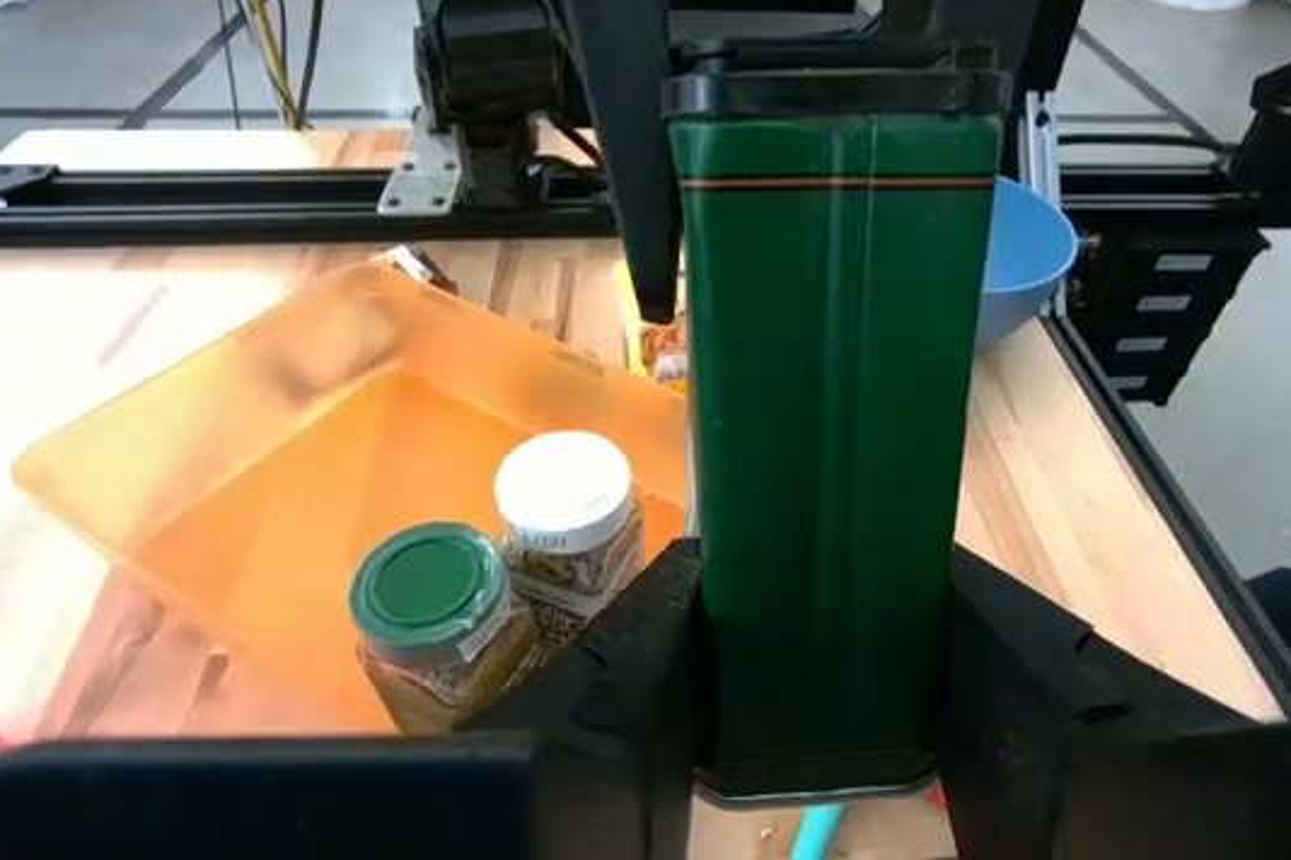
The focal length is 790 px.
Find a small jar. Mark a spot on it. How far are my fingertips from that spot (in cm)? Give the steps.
Where the fingertips would meet: at (801, 568), depth ≈ 11.0 cm
Small jar: at (446, 626), depth ≈ 22.0 cm
Ahead = object depth - fingertip depth = 22.0 - 11.0 = 11.0 cm
Right of the fingertips ≈ -9.0 cm
Down from the fingertips ≈ 3.6 cm
Total distance = √(ahead² + right² + down²) = √(11.0² + (-9.0)² + 3.6²) = 14.7 cm
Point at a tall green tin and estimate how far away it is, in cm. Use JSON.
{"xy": [832, 155], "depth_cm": 6.8}
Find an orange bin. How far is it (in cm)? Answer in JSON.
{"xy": [322, 436], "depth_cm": 41.7}
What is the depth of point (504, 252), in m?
0.551
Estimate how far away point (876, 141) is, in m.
0.067
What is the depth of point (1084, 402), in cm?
46.6
